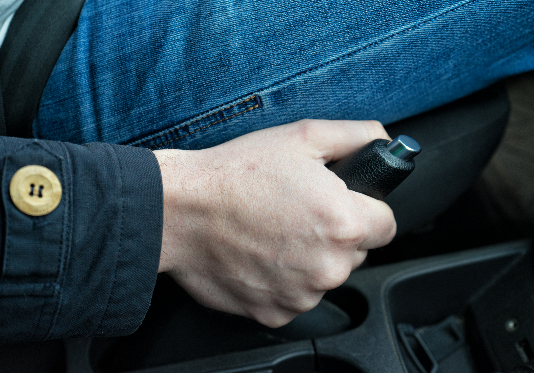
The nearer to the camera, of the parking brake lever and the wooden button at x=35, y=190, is the wooden button.
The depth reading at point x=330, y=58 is 26.2 centimeters.
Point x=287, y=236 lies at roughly 25.0 centimeters from the camera.
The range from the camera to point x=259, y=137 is 27.0 centimeters.
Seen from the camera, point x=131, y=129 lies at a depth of 27.4 centimeters.
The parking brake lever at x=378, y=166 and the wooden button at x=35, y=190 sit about 16.0 centimeters from each other.
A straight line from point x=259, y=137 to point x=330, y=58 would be 5.6 centimeters long.
